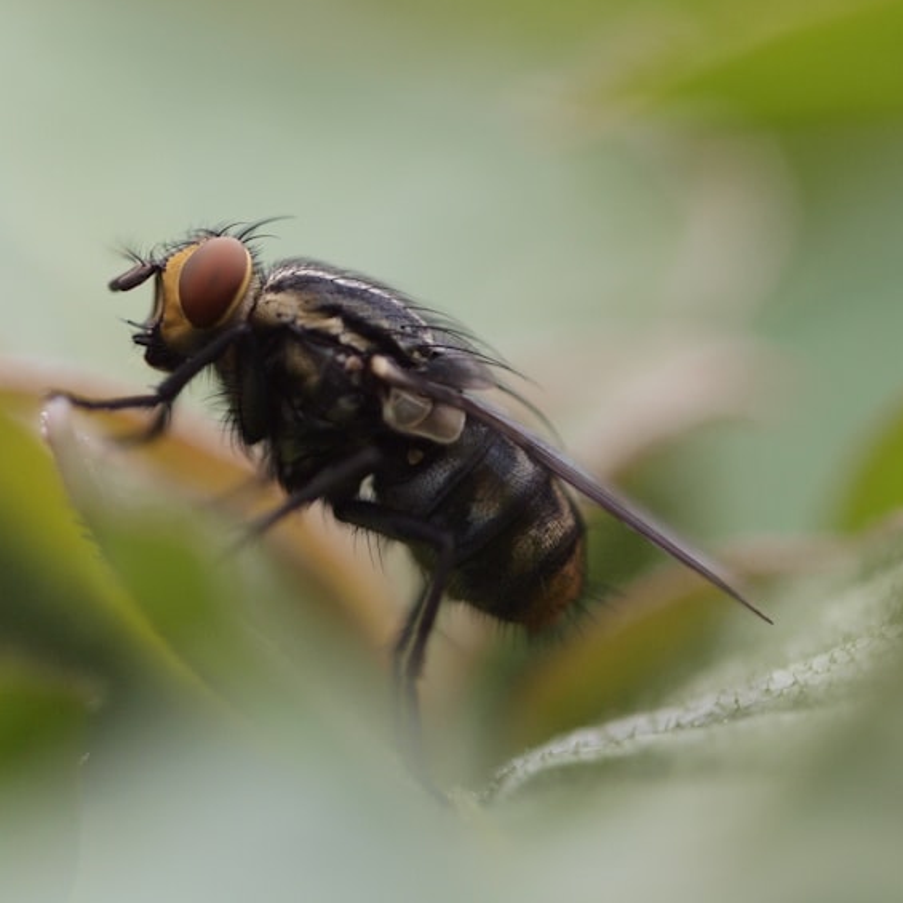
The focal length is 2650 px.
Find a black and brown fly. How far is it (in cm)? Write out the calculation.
Location: (379, 427)
Opposite edges: (139, 259), (763, 614)
Span in pixels = √((763 - 139)² + (614 - 259)²) = 718 px
Physical span ≈ 1.1 cm
Distance = focal length × physical span / span in pixels = 2650 × 1.1 / 718 = 4.1 cm
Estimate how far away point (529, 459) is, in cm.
3.8
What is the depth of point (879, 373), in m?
0.04
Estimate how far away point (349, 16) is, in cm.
5.1
